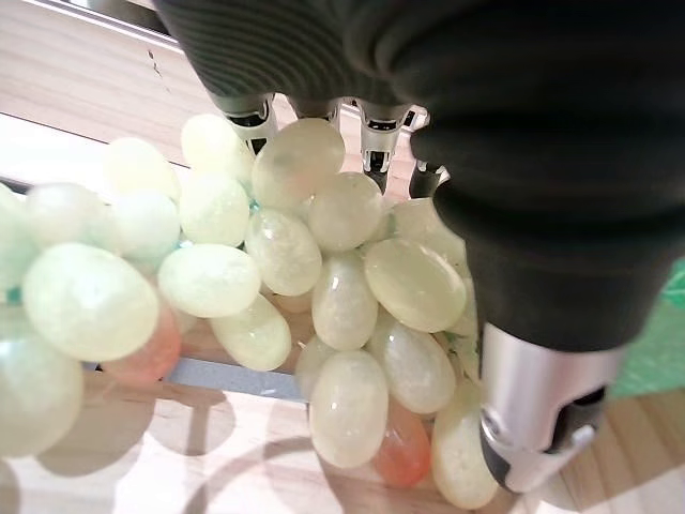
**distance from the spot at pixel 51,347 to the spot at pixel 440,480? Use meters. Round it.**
0.12 m

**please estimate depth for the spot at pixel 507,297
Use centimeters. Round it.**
6 cm

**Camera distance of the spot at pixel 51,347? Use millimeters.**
88 mm

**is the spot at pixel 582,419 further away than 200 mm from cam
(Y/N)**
N

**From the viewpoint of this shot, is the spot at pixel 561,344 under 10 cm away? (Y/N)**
Y

